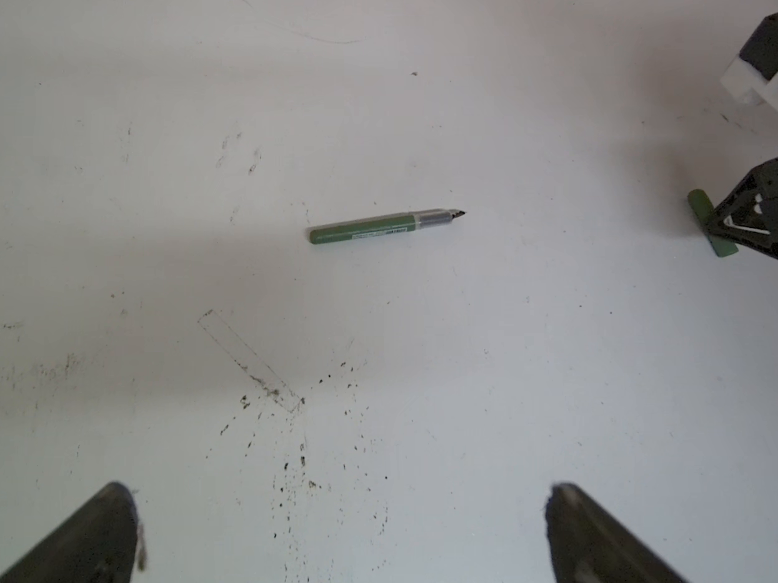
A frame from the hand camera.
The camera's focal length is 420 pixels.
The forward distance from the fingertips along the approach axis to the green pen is 9.2 inches.
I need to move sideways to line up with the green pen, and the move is 1.9 inches to the right.
